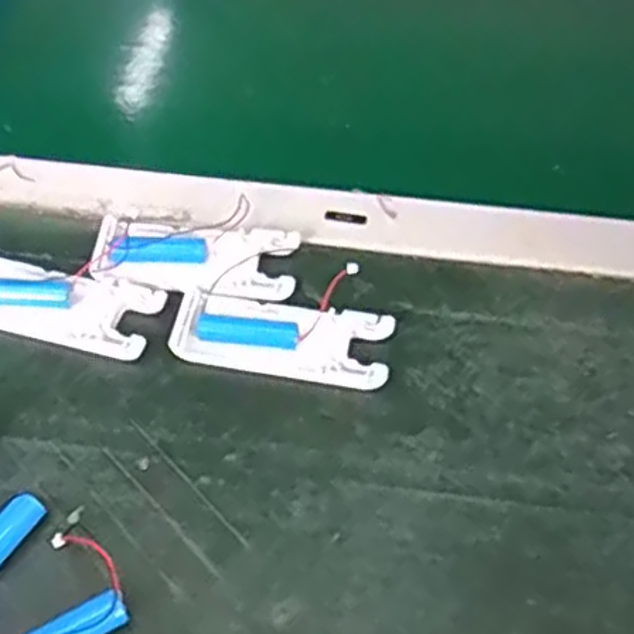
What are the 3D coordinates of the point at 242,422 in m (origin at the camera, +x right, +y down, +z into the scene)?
(-0.035, 0.049, 0.397)

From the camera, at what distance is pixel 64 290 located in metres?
0.43

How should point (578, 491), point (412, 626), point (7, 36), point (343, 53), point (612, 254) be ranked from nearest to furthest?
1. point (412, 626)
2. point (578, 491)
3. point (612, 254)
4. point (7, 36)
5. point (343, 53)

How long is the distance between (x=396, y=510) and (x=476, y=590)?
0.153ft

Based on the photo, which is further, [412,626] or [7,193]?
[7,193]

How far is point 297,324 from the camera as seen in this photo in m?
0.42

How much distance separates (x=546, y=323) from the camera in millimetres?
440

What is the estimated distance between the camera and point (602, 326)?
43.9cm

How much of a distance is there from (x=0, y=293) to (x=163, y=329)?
8.4cm

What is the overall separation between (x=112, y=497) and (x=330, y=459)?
99 mm

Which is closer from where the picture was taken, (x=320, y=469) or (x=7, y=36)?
(x=320, y=469)

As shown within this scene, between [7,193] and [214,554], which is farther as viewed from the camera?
[7,193]

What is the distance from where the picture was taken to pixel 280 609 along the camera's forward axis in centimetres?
34.6

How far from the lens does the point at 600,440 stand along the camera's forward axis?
1.310ft

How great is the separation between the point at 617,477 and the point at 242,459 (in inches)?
6.70

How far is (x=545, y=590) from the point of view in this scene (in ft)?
1.16

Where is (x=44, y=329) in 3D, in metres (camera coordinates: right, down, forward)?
(-0.136, 0.006, 0.421)

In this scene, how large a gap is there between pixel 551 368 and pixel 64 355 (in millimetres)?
240

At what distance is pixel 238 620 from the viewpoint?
1.126 ft

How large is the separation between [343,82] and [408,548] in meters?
0.55

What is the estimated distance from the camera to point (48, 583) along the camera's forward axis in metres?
0.35

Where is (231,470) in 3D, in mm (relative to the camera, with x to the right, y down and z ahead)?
(-39, 69, 382)

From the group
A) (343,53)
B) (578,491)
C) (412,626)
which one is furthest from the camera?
(343,53)
